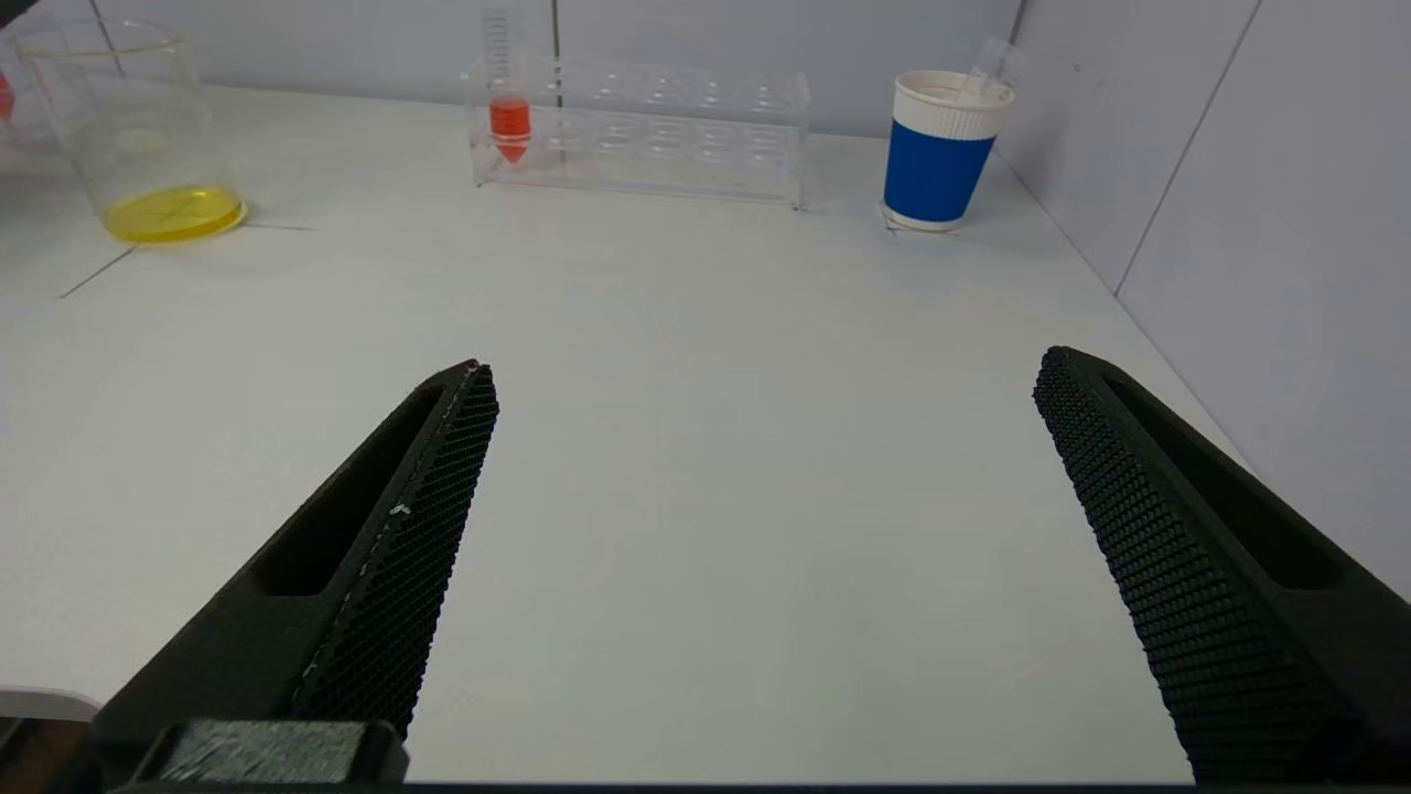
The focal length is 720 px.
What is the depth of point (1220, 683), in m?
0.075
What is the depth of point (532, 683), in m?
0.225
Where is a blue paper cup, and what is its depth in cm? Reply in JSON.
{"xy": [943, 128], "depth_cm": 45.6}
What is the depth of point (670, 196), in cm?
52.4
